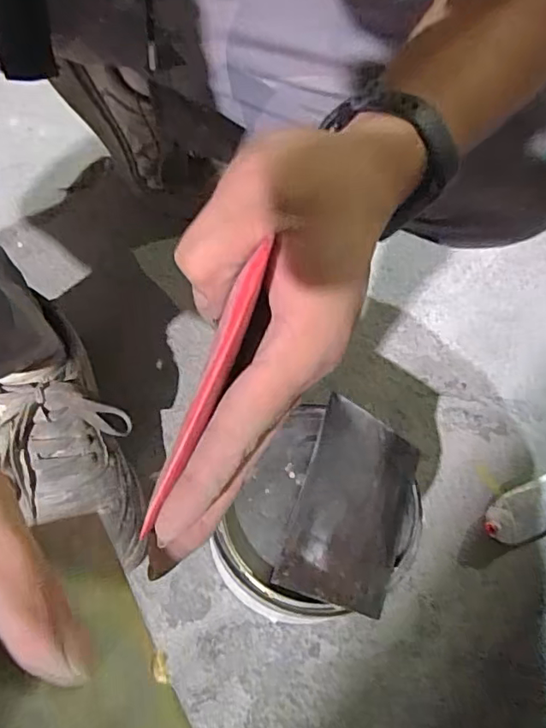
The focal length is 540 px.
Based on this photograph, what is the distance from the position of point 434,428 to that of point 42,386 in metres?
0.358

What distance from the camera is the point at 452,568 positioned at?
47.3cm

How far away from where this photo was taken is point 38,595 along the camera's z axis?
0.149 metres

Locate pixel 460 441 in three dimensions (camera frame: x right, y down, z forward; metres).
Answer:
(0.179, 0.080, 0.527)

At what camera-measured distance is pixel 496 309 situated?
60.5 cm

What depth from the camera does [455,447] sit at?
0.524 m

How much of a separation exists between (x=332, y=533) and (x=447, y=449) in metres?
0.200

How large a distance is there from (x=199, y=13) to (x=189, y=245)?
23.5cm

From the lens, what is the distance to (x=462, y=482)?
50.8cm

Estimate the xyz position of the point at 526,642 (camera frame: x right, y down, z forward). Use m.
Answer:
(0.213, 0.239, 0.448)

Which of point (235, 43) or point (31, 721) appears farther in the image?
point (235, 43)

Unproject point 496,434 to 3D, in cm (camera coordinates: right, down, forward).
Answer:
(21.6, 7.3, 53.6)

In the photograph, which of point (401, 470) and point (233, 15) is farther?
point (401, 470)

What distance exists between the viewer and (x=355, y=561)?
1.188 ft

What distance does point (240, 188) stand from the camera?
18.1 cm

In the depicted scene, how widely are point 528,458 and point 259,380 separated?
43.4 cm

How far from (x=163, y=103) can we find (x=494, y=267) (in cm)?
38.2

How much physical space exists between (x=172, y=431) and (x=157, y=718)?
0.360 m

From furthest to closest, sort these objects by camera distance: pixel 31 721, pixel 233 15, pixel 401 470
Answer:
pixel 401 470 > pixel 233 15 > pixel 31 721

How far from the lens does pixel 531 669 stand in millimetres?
439

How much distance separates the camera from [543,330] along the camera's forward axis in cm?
59.7

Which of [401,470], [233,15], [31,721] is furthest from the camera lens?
[401,470]
